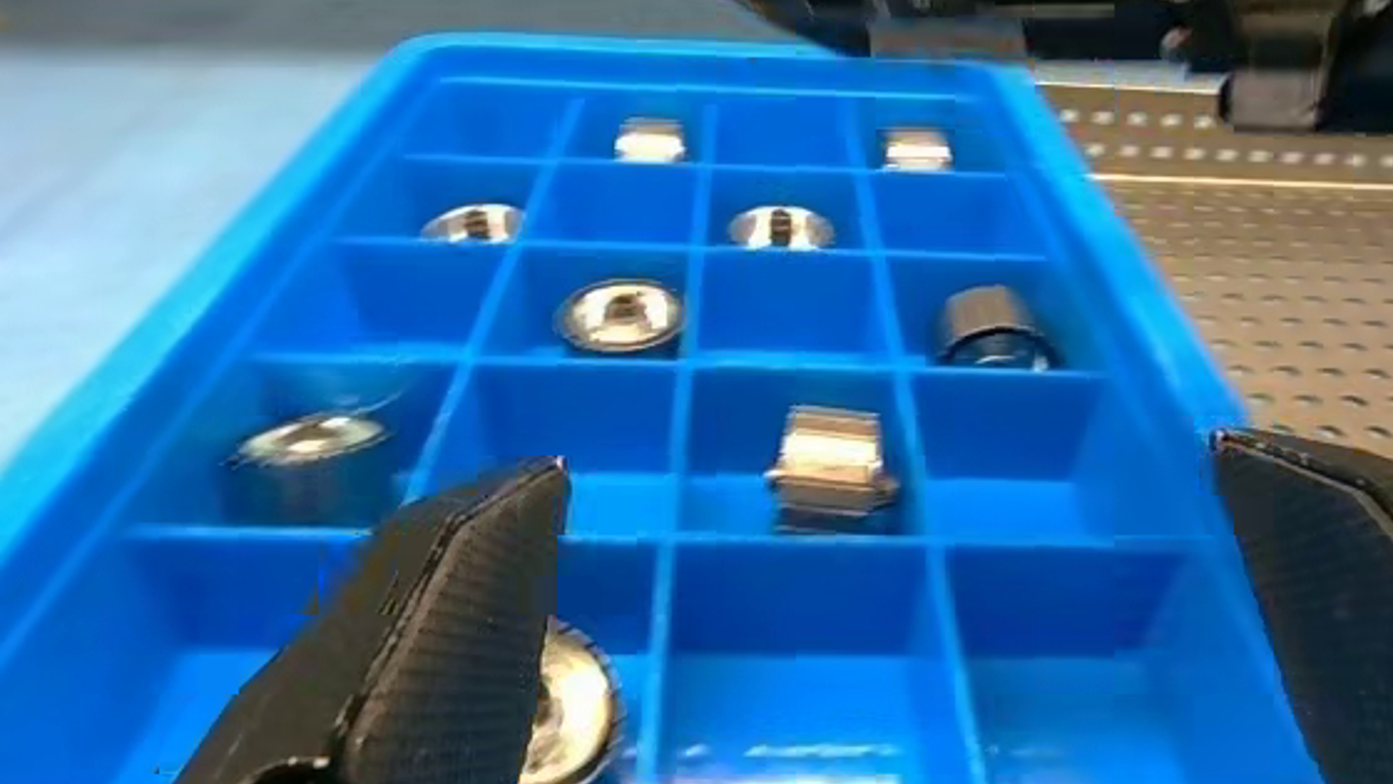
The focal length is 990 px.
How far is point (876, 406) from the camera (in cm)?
24.8
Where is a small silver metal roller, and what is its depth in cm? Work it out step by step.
Position in the image: (623, 317)
Opposite edges: (558, 317), (682, 317)
Size in pixels = 682 - 558 = 124 px
Actual size ≈ 3.5 cm
Distance = focal length × actual size / size in pixels = 990 × 3.5 / 124 = 27.9 cm
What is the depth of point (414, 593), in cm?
7.1
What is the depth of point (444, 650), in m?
0.071
